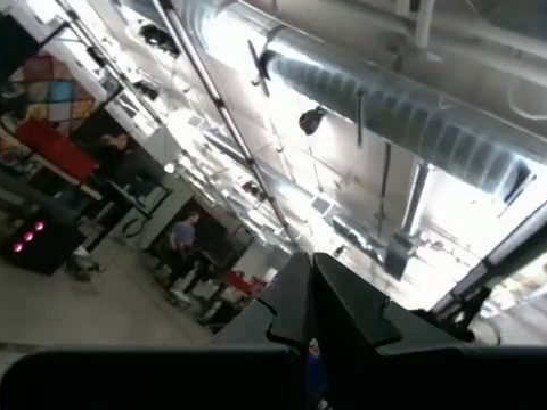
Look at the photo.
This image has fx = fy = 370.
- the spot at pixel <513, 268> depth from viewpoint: 251.5cm.
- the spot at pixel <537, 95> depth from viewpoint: 218.6cm.
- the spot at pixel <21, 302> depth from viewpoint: 280.2cm.
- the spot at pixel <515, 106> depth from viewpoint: 233.1cm.
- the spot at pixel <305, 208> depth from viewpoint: 533.2cm.
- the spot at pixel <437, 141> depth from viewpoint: 268.2cm.
